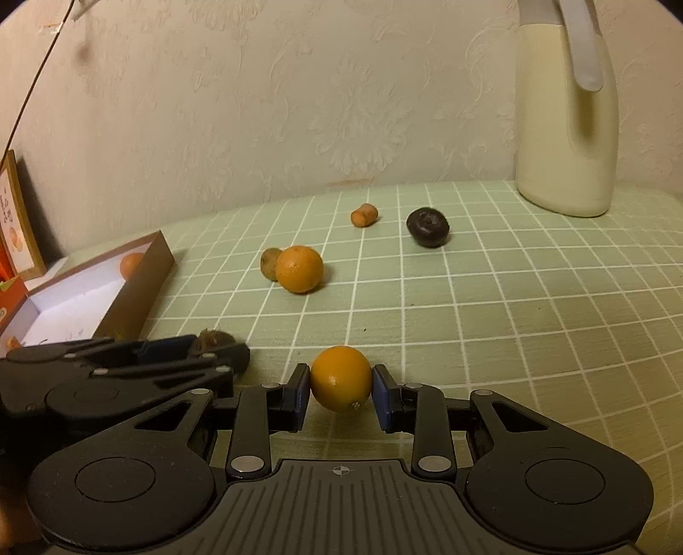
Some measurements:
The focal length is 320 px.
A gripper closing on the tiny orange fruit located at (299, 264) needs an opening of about 0.038 m.
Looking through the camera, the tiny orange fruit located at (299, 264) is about 0.246 m away.
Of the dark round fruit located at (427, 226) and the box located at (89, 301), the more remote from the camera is the box.
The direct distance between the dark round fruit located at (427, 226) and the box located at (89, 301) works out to 0.437 m.
